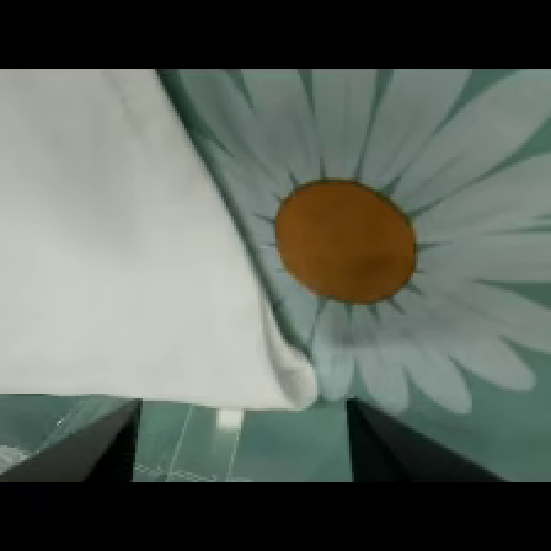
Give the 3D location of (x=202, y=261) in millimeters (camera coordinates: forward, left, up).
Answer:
(186, 12, 15)

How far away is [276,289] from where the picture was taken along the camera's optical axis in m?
0.187

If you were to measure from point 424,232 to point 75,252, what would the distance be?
0.126m

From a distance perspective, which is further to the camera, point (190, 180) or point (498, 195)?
point (190, 180)

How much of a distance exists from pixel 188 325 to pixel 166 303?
0.038ft

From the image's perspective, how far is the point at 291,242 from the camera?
0.553 ft

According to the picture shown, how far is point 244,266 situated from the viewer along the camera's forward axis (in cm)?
18.1

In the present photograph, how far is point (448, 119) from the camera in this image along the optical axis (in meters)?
0.126

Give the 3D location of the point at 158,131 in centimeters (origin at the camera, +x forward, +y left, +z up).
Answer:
(16.1, 2.3, 5.0)

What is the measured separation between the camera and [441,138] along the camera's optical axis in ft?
0.424

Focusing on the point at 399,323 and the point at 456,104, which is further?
the point at 399,323

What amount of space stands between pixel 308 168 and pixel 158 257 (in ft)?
0.218

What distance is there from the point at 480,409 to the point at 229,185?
4.41 inches

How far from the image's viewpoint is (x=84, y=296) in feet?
0.733

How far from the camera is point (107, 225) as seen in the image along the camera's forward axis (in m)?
0.194

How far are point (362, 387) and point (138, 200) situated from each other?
0.104 m

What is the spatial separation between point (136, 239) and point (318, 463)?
140 mm

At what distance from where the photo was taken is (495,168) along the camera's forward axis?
0.412 ft

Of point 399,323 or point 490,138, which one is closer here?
point 490,138

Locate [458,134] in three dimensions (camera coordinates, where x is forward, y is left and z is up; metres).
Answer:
(0.126, -0.049, 0.039)

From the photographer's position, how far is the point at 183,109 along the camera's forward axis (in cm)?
15.6
